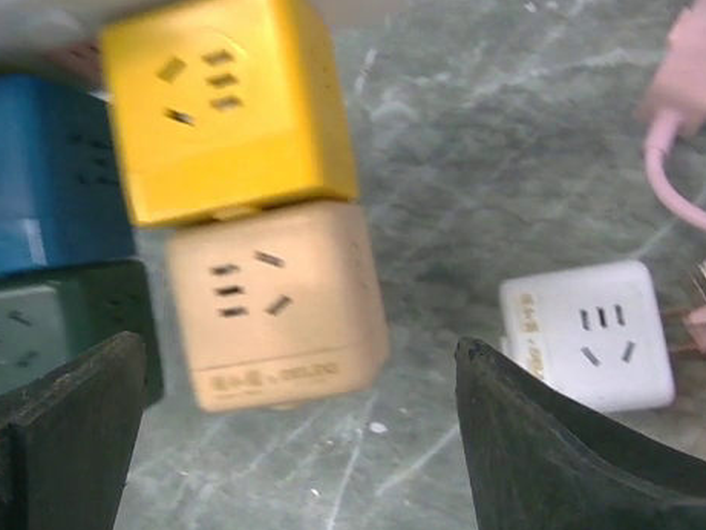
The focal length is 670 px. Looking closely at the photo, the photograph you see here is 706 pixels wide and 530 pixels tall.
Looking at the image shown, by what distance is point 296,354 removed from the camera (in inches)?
7.59

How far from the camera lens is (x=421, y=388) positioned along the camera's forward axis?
330 mm

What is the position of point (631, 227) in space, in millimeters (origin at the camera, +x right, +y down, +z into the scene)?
(131, -18, 318)

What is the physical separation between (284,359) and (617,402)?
139mm

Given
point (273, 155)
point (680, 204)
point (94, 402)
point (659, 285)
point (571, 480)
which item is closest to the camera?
point (571, 480)

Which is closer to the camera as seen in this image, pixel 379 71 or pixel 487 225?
pixel 487 225

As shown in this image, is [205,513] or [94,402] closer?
[94,402]

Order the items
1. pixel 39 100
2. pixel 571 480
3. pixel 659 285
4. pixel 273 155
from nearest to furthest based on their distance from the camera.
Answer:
pixel 571 480 → pixel 273 155 → pixel 39 100 → pixel 659 285

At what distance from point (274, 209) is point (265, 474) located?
0.654ft

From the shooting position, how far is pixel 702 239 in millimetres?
310

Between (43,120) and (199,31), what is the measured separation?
0.197ft

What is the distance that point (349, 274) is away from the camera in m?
0.194

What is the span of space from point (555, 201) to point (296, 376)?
7.40 inches

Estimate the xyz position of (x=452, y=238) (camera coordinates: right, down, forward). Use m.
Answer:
(0.050, -0.013, 0.337)

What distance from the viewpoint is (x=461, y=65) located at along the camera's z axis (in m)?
0.349

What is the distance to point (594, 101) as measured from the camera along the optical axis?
1.083 feet

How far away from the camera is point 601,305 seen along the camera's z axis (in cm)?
26.2

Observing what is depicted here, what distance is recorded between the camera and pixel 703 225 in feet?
0.884

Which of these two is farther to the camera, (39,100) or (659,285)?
(659,285)

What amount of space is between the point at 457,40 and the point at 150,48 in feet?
0.685

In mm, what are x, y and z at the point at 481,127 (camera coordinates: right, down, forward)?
(65, -70, 342)

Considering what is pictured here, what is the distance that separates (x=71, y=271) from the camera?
0.208 m

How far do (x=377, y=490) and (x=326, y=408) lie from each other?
0.155 ft
